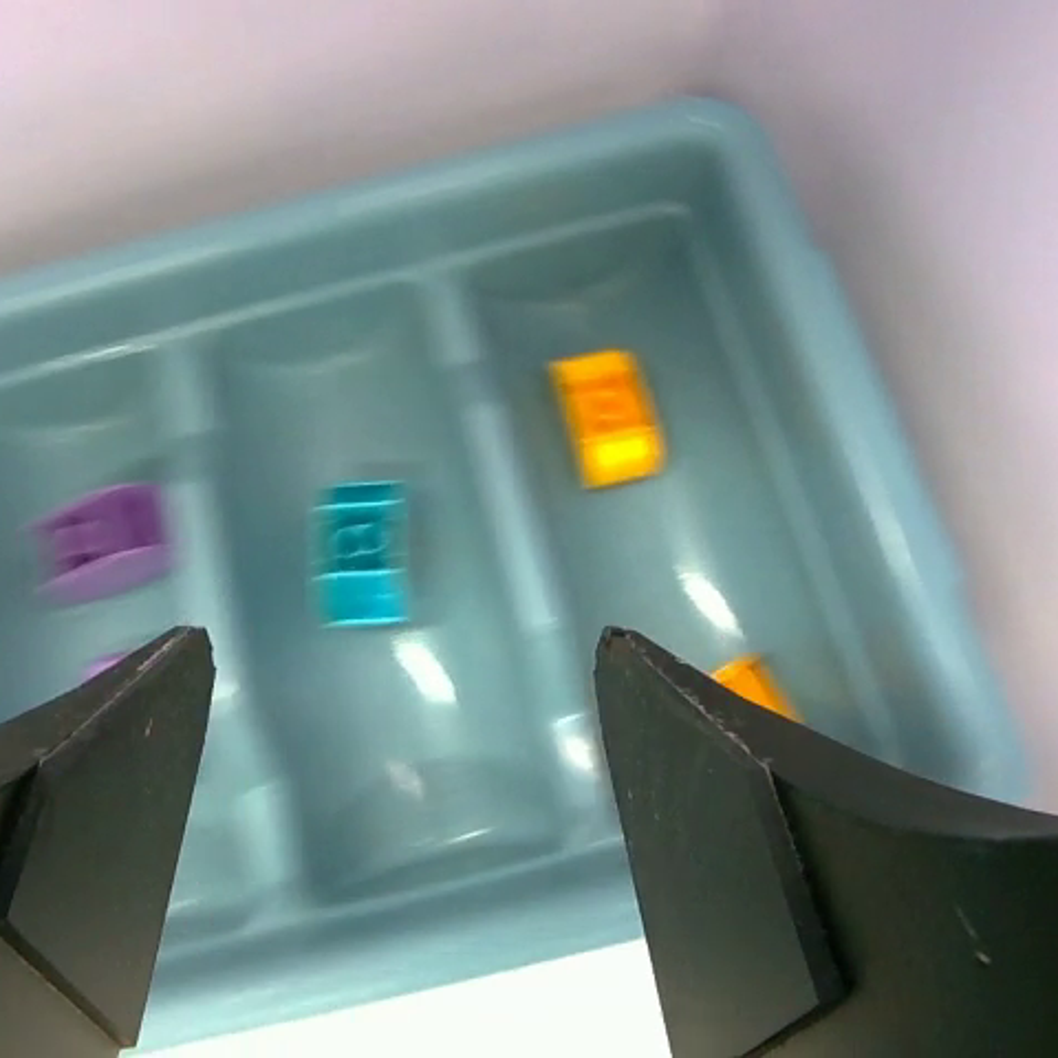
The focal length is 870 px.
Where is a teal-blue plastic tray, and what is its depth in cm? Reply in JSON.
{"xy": [362, 219], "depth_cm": 35.9}
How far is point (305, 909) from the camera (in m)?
0.321
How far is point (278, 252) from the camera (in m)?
0.363
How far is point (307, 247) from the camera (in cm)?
36.5
